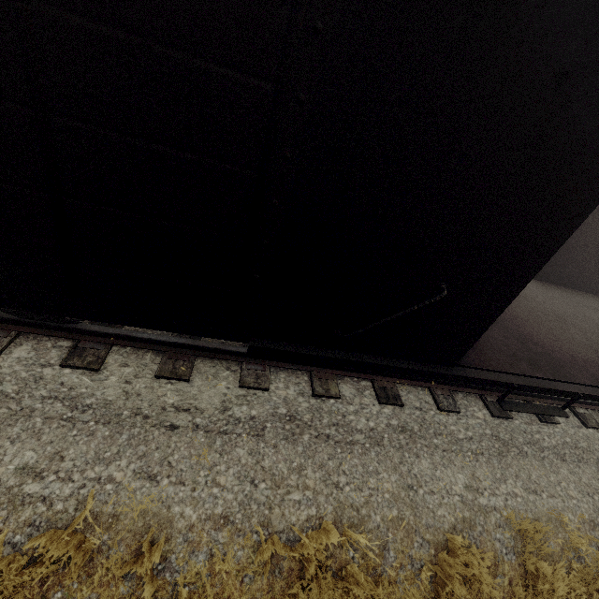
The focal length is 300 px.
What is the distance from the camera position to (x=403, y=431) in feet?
13.9

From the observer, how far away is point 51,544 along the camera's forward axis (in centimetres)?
240

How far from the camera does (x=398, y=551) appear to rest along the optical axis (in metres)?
3.27

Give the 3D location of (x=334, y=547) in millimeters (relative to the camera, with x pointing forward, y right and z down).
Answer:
(3121, 366, 2590)

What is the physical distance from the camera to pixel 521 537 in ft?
12.3

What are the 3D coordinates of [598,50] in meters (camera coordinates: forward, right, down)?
(1.78, 1.77, -1.48)

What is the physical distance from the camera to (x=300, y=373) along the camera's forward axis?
4.46 m

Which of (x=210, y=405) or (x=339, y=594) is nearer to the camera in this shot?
(x=339, y=594)

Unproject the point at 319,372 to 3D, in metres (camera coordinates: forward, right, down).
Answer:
(4.49, 0.30, 1.10)

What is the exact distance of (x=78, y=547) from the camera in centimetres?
250

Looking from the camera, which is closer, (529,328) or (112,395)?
(112,395)

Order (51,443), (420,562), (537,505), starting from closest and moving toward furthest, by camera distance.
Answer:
1. (51,443)
2. (420,562)
3. (537,505)

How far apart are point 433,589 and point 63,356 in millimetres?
4972

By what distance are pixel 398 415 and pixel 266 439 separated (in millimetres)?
1979

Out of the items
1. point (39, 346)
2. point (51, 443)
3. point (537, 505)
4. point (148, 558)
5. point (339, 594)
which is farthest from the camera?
point (537, 505)

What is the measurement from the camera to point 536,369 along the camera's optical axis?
159 inches

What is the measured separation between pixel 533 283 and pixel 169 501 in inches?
320

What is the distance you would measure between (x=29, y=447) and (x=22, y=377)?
0.80m

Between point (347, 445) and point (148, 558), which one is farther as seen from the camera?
point (347, 445)

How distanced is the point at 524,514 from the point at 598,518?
4.27ft

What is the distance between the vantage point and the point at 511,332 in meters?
4.66

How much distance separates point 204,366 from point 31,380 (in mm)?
1835

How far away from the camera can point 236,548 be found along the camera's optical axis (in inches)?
114
